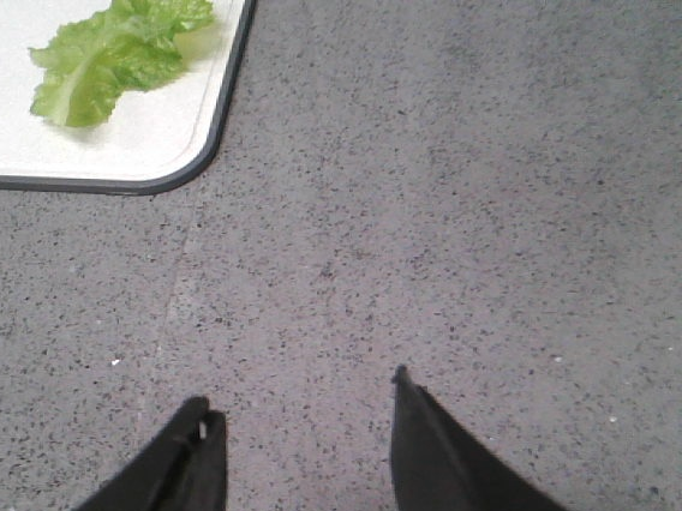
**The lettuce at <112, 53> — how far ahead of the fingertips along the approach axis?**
33.9 cm

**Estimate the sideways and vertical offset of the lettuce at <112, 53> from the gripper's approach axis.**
Left by 13.1 cm, up by 6.9 cm

